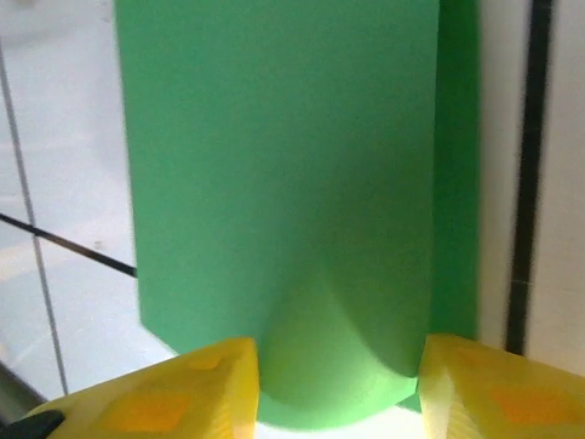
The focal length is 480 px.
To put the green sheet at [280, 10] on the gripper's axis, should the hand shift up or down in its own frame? It's up.
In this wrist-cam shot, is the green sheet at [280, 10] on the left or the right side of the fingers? For the green sheet at [280, 10], it's left.
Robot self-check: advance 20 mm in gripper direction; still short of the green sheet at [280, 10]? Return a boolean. True
